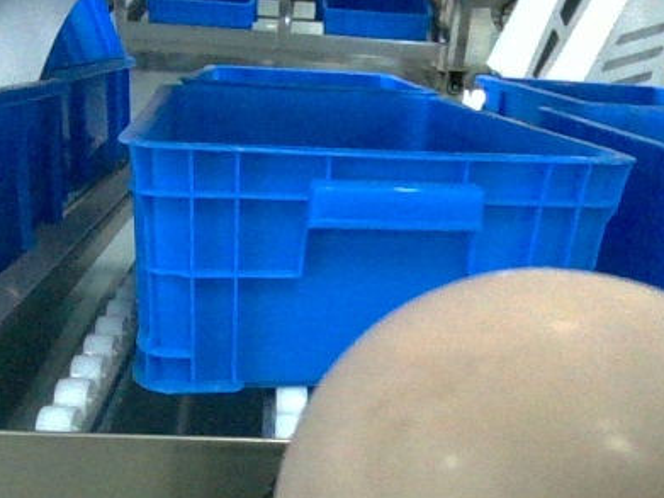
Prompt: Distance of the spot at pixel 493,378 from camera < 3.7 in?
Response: yes

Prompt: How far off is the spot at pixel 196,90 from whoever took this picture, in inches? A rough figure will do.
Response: 31 in

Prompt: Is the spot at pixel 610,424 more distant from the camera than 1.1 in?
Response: yes

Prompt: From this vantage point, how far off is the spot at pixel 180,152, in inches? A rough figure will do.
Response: 15 in

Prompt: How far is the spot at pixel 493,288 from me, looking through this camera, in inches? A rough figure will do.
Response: 3 in

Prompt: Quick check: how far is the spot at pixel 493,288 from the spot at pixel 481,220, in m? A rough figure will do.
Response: 0.34 m

